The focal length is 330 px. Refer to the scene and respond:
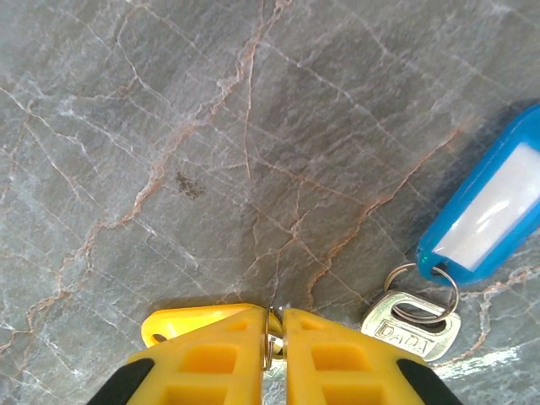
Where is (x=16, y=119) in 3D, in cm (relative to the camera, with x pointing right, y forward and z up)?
(-7.6, 9.7, 2.4)

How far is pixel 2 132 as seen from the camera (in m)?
0.10

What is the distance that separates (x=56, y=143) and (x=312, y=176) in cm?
7.6

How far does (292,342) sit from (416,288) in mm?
39

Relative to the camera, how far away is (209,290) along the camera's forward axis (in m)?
0.10

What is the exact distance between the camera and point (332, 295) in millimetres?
95

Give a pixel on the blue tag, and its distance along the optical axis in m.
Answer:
[485, 202], 0.073 m

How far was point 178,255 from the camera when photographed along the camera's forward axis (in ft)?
0.33

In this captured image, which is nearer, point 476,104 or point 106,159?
point 476,104

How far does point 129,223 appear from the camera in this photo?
101 millimetres

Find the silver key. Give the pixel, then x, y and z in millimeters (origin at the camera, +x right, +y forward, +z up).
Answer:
(395, 331), at (34, 91, -37)

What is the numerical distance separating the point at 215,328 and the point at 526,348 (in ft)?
0.27

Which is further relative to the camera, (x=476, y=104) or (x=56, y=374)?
(x=56, y=374)

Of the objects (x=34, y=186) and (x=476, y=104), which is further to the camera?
(x=34, y=186)

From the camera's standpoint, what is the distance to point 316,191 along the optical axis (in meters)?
0.09

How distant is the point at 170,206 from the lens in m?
0.10

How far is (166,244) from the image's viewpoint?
0.10 m

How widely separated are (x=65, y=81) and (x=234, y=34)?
0.165 feet

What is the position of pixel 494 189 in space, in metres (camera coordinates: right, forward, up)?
(0.048, 0.072, 0.002)
